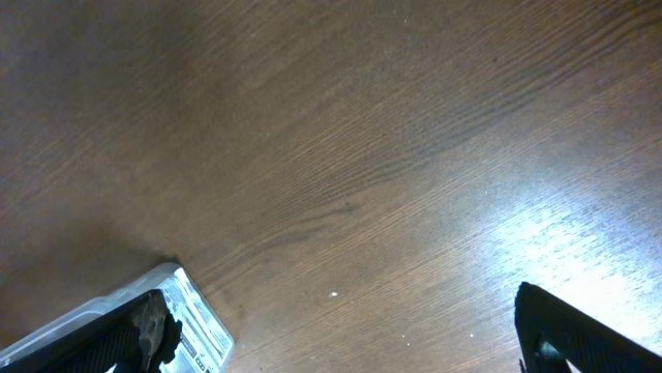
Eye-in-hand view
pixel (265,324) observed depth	32.8cm
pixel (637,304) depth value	29.2cm
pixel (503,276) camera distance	29.8cm
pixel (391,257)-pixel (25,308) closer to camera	pixel (391,257)
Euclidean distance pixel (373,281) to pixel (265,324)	11.6cm
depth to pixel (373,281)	30.9cm
